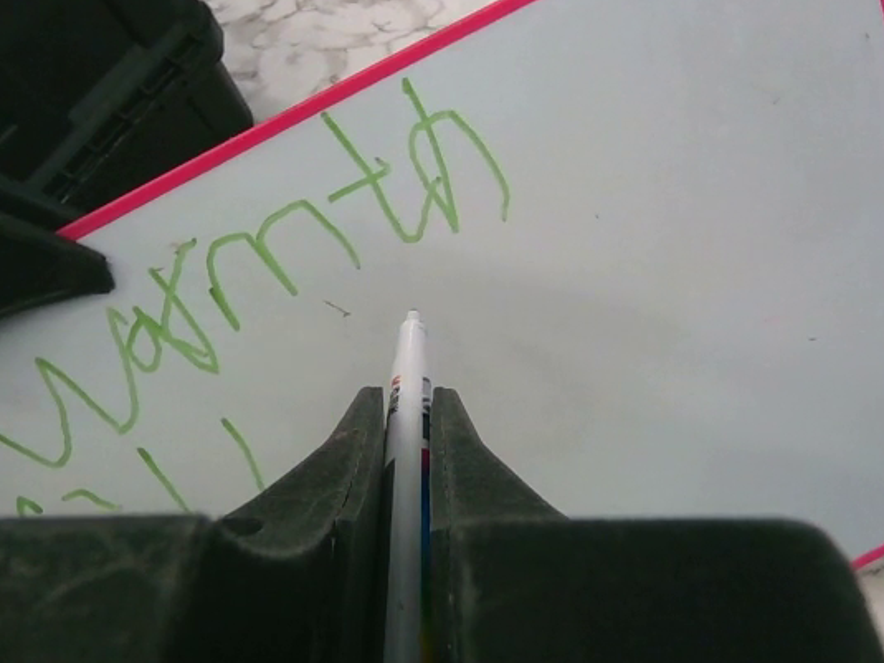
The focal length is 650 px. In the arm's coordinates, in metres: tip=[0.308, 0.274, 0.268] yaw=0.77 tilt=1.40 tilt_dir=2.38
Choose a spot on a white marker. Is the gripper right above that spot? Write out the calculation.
White marker: at (407, 362)
Where the gripper would land: (414, 405)
Error right in the image ≈ -0.002 m
Error up in the image ≈ 0.012 m
Image right, in the arm's axes = (cos(yaw), sin(yaw)) = (cos(0.77), sin(0.77)) = (0.718, 0.696)
Image up, in the arm's axes = (-sin(yaw), cos(yaw)) = (-0.696, 0.718)
Move = error right × image right + error up × image up = -0.002 × (0.718, 0.696) + 0.012 × (-0.696, 0.718) = (-0.010, 0.007) m
New position = tip + move = (0.308, 0.274) + (-0.010, 0.007) = (0.298, 0.281) m
Distance to move = √((-0.010)² + 0.007²) = 0.012 m
Lined up (within 0.02 m)? 0.012 < 0.02, so yes
